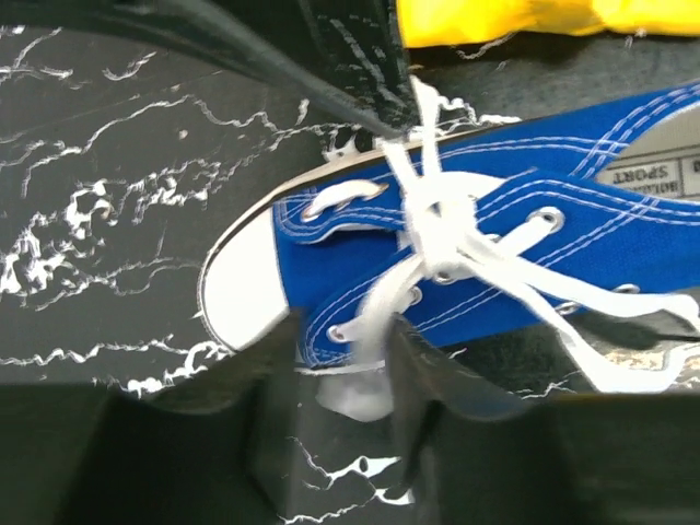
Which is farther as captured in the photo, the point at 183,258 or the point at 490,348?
the point at 183,258

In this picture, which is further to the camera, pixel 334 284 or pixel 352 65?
pixel 334 284

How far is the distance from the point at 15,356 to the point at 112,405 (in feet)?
1.16

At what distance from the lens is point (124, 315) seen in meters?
0.27

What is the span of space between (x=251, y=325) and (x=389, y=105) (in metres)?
0.11

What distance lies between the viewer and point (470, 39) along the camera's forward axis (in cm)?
16.6

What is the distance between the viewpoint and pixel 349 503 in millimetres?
216

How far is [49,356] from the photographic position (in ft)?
0.96

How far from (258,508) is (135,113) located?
24.6 centimetres

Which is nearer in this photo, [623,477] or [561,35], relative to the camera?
[623,477]

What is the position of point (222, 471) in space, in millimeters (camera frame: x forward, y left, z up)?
(60, 18, -29)

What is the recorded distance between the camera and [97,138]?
266 mm

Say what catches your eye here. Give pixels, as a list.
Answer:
- long flat white laces (438,235)

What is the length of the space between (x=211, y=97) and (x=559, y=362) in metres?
0.22

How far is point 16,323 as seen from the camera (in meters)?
0.30

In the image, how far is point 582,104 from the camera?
16.9cm

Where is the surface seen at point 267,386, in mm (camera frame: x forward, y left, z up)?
(88, 17, -25)

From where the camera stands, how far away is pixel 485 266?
122 mm
